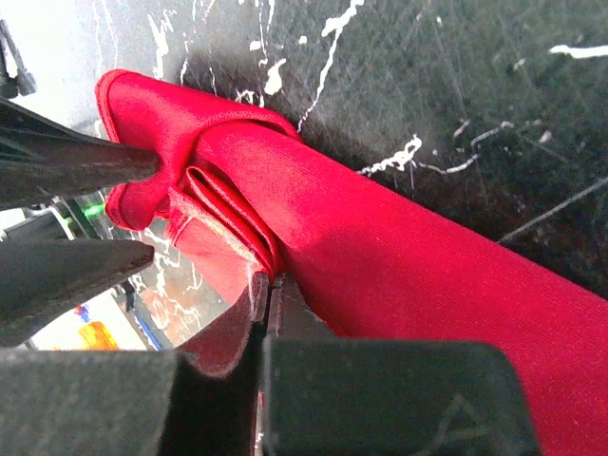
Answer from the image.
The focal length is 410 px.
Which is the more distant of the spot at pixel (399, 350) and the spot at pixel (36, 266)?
The spot at pixel (36, 266).
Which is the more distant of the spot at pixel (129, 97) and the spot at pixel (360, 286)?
The spot at pixel (129, 97).
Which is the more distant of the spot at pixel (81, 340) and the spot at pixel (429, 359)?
The spot at pixel (81, 340).
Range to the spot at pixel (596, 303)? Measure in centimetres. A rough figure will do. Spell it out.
Eight centimetres.
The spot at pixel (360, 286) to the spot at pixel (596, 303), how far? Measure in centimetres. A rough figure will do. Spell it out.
Five centimetres.
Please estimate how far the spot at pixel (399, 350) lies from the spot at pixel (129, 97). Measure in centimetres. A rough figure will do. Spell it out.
Fourteen centimetres.
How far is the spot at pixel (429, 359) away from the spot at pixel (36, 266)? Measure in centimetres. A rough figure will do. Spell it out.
Fifteen centimetres.
